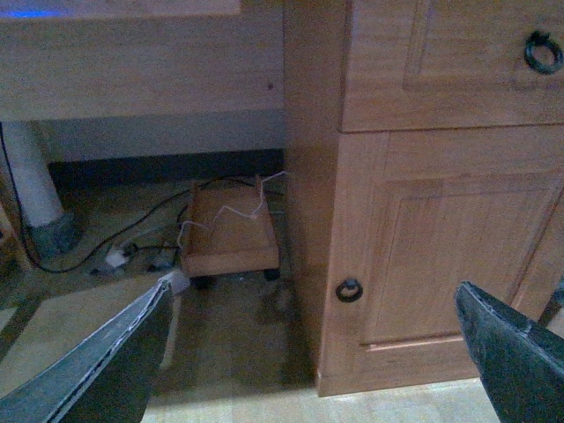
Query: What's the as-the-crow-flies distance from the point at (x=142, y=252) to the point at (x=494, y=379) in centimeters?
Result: Roughly 129.5 cm.
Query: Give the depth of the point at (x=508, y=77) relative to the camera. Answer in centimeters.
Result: Roughly 38.4 cm.
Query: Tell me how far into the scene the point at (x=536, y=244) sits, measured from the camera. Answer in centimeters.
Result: I'd estimate 52.0 cm.
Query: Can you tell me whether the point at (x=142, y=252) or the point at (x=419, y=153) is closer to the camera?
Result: Closer: the point at (x=419, y=153)
